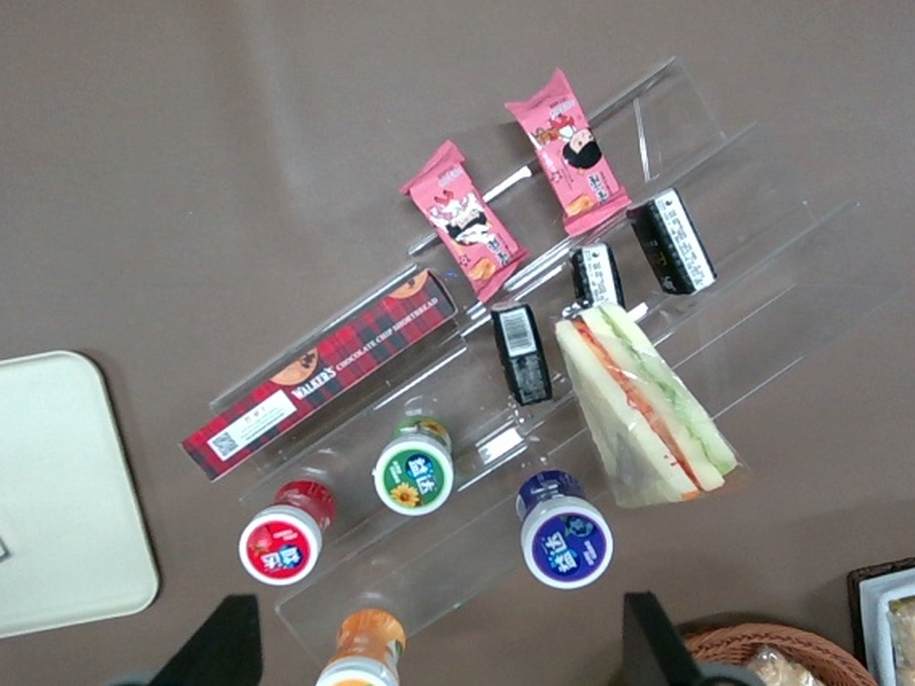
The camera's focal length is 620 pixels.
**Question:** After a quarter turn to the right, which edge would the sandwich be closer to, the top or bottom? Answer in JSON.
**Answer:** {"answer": "bottom"}

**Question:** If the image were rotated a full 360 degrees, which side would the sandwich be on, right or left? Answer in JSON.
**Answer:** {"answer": "right"}

